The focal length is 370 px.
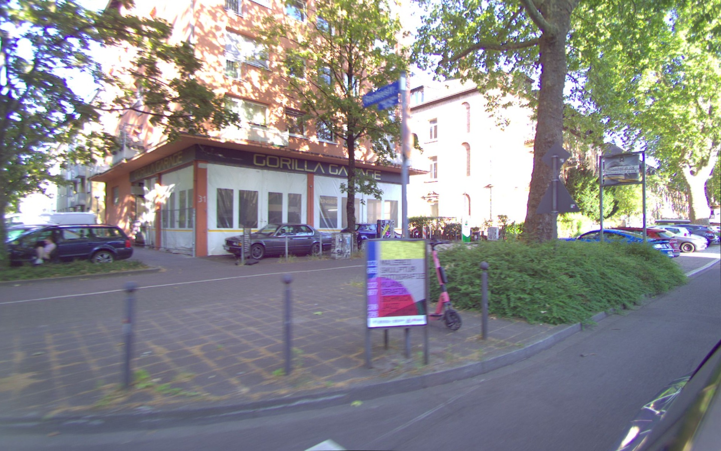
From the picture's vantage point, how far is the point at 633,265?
846cm

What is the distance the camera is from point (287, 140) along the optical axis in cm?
1701

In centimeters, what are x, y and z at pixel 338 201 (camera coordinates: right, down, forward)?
(-95, -103, 2039)

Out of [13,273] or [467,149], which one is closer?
[13,273]

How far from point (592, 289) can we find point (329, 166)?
14951 mm

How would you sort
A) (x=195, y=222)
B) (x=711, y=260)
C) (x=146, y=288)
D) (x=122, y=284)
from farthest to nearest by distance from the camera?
(x=711, y=260) → (x=195, y=222) → (x=122, y=284) → (x=146, y=288)

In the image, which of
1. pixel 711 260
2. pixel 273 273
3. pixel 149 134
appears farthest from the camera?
pixel 149 134

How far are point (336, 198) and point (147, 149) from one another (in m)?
9.32

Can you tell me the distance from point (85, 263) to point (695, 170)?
44.5 metres

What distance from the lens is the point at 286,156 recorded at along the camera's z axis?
18037mm

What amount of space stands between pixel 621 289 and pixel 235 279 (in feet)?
27.9

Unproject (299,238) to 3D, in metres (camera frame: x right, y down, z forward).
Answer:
(-2.37, 0.69, 15.84)

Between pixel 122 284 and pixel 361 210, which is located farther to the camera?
pixel 361 210

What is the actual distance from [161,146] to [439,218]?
22.0 m

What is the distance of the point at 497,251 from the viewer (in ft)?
24.7

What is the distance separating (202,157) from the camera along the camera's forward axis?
15448 mm

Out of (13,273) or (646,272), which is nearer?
(646,272)

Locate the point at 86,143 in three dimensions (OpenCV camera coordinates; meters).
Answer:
(-11.21, -3.14, 15.53)

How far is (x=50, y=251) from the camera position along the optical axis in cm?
1171

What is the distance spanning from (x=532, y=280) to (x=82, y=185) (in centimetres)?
4430

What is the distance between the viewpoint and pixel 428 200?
3659 cm

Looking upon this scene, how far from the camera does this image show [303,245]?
16.0 m

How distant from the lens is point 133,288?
8367 millimetres
